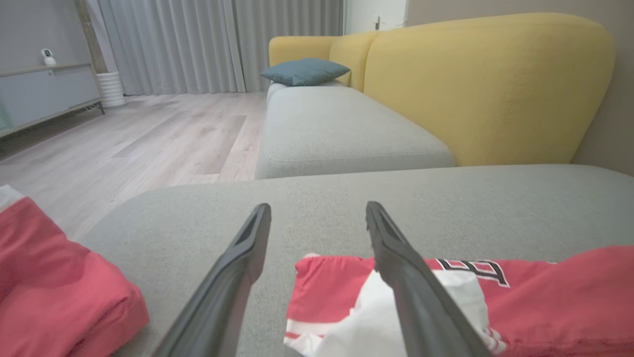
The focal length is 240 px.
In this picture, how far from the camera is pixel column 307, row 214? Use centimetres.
34.2 centimetres
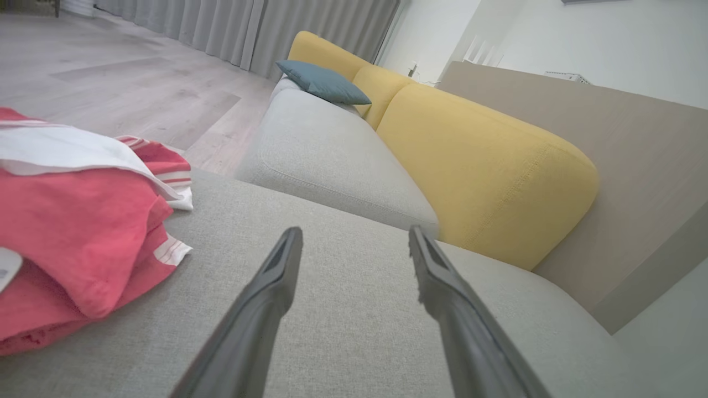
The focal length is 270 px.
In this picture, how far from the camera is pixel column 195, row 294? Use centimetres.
23.1 centimetres
